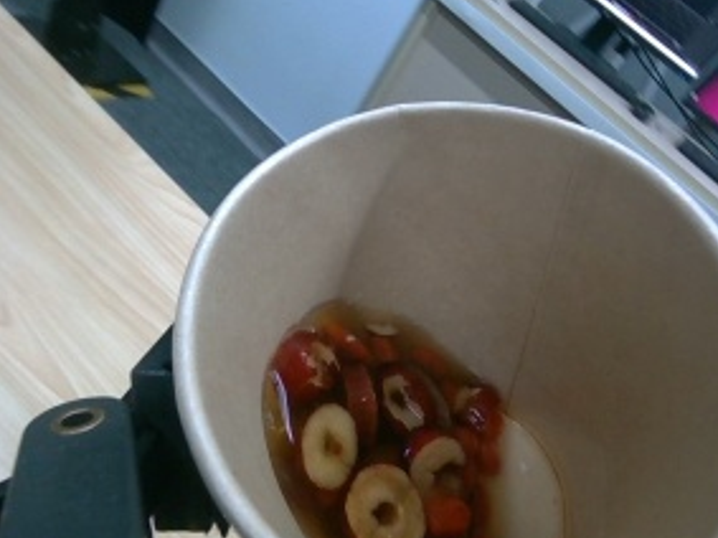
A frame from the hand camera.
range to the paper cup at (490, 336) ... 0.4 feet
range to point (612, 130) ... 3.9 feet
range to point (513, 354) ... 0.4 feet
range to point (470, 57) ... 4.4 feet
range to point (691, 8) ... 4.5 feet
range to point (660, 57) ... 4.8 feet
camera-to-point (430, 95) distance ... 4.7 feet
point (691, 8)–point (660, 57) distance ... 0.4 feet
